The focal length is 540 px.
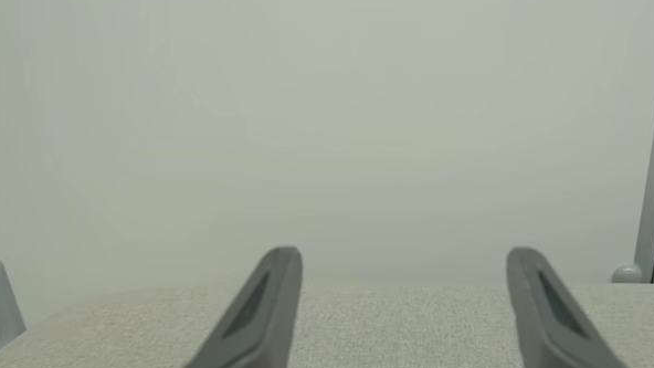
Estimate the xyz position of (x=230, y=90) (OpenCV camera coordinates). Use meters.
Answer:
(-0.122, -0.120, 0.747)

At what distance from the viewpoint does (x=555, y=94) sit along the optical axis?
653 millimetres

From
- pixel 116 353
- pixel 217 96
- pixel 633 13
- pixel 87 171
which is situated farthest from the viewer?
pixel 87 171

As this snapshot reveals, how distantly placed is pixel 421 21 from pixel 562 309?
0.628 m

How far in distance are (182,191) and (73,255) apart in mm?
223

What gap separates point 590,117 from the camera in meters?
0.651

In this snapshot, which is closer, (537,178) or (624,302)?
(624,302)

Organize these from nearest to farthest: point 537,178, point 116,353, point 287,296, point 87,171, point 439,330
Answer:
1. point 287,296
2. point 439,330
3. point 116,353
4. point 537,178
5. point 87,171

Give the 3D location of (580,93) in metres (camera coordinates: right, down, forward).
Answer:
(0.316, -0.115, 0.646)

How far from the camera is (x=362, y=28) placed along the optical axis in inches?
26.89

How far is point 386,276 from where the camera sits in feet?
2.586

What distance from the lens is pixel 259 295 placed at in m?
0.094

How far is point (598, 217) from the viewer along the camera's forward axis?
689 mm

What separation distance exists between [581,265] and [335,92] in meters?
0.417

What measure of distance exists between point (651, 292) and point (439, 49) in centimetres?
38.8

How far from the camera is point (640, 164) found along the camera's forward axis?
2.146 ft

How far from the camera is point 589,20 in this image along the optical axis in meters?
0.618

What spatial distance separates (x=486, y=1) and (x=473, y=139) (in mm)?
169

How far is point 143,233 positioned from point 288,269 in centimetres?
80.0

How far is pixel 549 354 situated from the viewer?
7.2 centimetres

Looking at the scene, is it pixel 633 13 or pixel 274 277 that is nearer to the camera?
pixel 274 277

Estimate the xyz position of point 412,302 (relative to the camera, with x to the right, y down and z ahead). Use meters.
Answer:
(0.069, 0.097, 0.428)

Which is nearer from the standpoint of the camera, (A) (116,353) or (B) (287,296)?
(B) (287,296)
